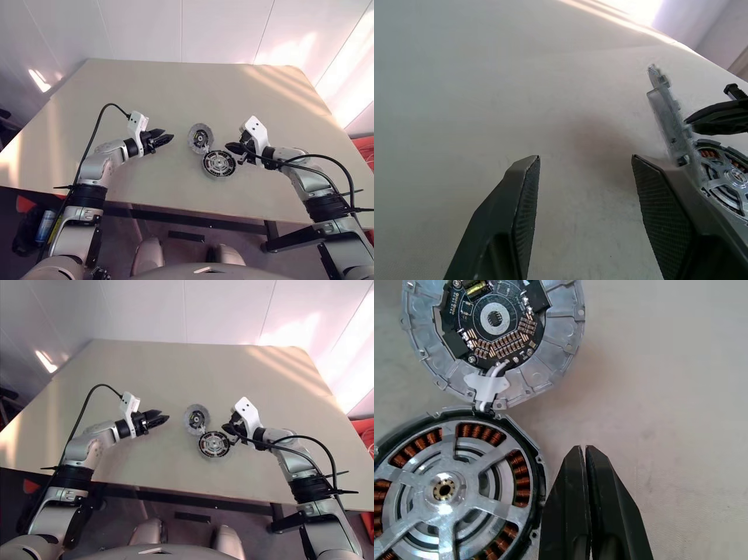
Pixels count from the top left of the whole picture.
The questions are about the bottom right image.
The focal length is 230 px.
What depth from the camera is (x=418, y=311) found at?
11.6 centimetres

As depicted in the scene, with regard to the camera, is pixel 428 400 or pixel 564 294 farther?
pixel 428 400

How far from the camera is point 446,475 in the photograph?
0.11 m

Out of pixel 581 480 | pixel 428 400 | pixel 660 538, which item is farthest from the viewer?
pixel 428 400

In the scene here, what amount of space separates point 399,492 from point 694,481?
0.507 feet

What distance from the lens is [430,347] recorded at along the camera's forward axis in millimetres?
120

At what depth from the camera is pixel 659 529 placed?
0.374ft

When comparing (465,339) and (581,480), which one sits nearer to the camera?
(581,480)

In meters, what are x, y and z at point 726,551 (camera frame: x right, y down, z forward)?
(0.082, 0.065, 0.109)

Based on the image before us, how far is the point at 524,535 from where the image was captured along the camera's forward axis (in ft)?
0.33

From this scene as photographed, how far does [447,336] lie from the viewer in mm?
120

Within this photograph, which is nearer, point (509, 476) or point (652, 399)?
point (509, 476)

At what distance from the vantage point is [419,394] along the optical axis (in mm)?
156

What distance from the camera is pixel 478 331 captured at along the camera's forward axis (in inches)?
4.73

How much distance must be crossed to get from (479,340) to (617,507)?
0.10 metres

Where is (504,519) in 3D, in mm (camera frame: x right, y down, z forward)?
(-25, 46, 104)

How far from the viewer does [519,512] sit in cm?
10.4

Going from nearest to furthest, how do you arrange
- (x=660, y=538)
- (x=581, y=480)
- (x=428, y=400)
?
1. (x=581, y=480)
2. (x=660, y=538)
3. (x=428, y=400)

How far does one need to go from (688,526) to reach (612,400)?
8.5cm

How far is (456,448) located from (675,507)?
120 millimetres

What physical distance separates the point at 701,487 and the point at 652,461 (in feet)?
0.09

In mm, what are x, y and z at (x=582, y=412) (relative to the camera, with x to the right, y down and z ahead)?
(16, -4, 151)

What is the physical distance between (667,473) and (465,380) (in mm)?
125
